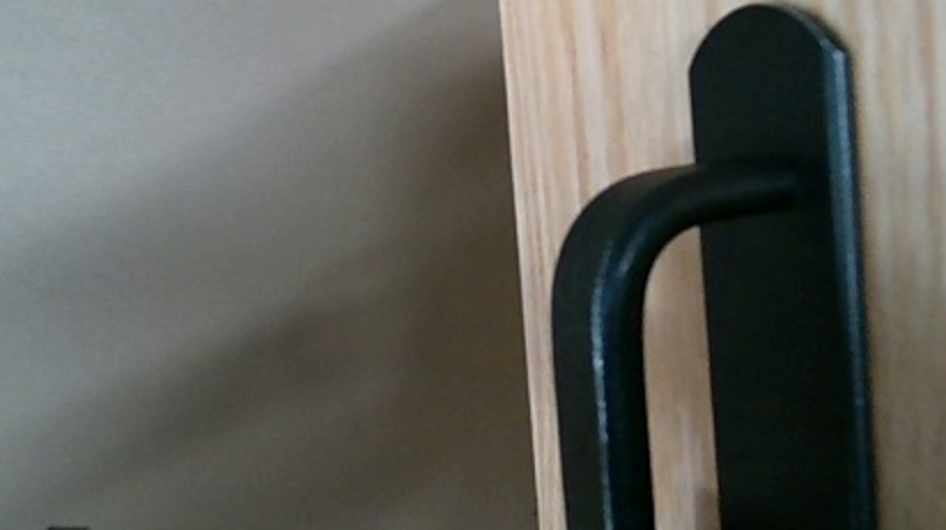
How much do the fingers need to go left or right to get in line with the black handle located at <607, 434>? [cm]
About 3.7 centimeters to the right.
